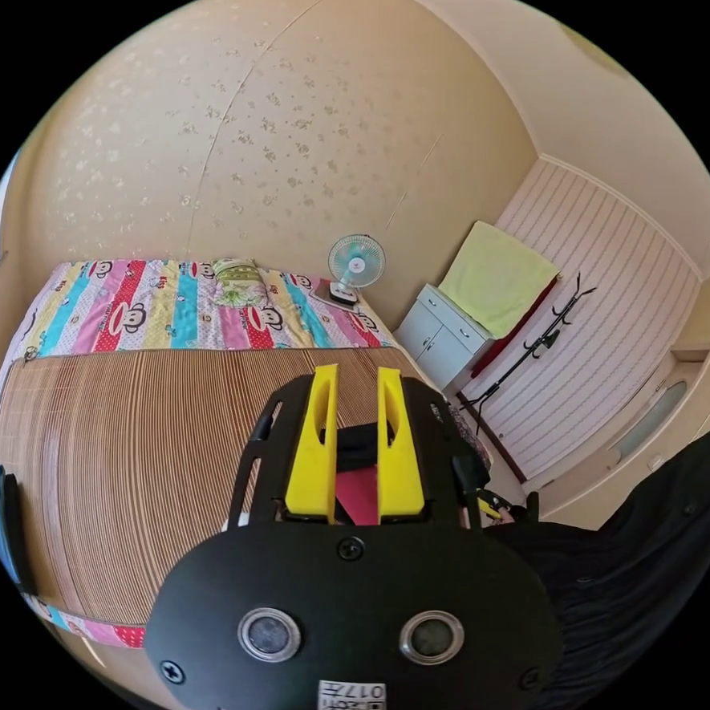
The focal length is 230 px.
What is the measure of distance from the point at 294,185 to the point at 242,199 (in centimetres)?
27.4

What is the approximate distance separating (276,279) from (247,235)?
29.7cm

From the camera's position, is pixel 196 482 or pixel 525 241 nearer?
pixel 196 482

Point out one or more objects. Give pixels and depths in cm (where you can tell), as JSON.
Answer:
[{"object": "cartoon-print sheet", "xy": [173, 309], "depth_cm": 67.7}, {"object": "bamboo mat", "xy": [133, 453]}, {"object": "small fan", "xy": [356, 262], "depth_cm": 119.7}, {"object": "white cabinet", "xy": [438, 337], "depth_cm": 188.7}]

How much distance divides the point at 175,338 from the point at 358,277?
96.9cm

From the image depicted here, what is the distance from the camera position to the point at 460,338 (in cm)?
174.0

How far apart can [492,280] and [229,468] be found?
2.043 metres

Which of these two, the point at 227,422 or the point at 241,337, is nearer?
the point at 227,422

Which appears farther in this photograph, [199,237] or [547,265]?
[547,265]

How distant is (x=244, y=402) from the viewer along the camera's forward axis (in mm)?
542

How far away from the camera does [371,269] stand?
1.221 meters

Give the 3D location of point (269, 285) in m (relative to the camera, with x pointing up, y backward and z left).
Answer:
(0.367, -1.107, 0.448)

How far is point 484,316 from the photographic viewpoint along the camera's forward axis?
1.679 meters

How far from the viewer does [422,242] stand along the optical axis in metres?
1.642

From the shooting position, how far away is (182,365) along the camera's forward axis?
0.526 meters

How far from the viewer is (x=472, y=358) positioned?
1.668m

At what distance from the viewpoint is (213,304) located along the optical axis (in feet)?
2.648

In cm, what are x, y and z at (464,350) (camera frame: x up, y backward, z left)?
(4.2, -170.7, -89.4)
